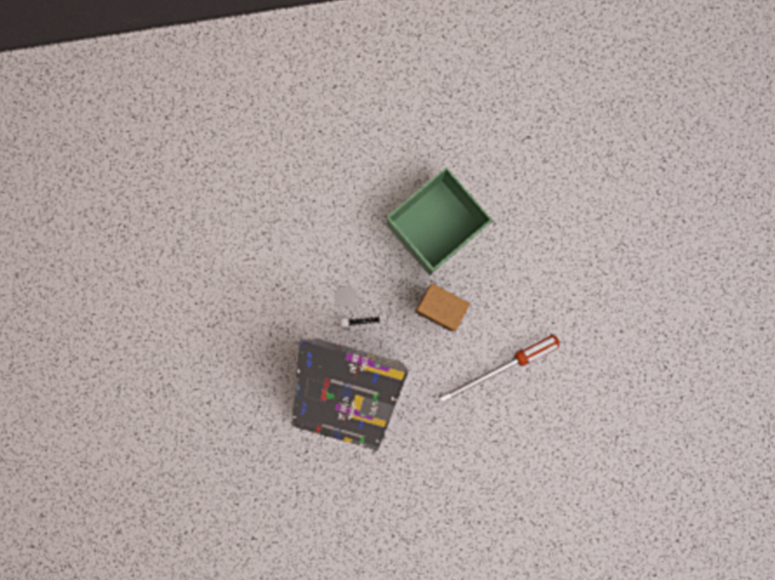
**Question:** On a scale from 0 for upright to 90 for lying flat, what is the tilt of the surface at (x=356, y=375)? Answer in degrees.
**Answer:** Around 28 deg

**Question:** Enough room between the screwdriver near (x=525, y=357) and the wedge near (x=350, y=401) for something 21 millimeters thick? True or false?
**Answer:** True

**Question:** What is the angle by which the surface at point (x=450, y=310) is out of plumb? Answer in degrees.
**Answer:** Around 90 deg

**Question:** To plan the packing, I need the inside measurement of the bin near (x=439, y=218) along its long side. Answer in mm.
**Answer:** Around 70 millimeters

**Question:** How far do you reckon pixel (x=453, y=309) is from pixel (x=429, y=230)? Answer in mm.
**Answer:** Around 104 millimeters

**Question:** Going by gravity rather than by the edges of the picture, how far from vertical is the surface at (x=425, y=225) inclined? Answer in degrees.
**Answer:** Around 90 deg

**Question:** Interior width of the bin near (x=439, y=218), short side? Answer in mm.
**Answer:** Around 62 millimeters

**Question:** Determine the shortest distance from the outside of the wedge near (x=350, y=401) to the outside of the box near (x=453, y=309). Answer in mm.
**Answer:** Around 48 millimeters

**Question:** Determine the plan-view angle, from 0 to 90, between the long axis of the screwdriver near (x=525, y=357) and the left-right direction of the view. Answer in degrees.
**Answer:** Around 27 deg

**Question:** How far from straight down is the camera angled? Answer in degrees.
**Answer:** Around 3 deg

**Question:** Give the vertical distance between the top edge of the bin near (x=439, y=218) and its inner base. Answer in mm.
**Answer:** Around 56 millimeters

